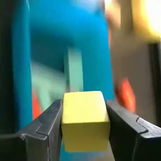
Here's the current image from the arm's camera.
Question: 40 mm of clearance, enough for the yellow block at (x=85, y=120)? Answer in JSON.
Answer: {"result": true}

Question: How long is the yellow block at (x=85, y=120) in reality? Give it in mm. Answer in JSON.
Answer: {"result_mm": 40}

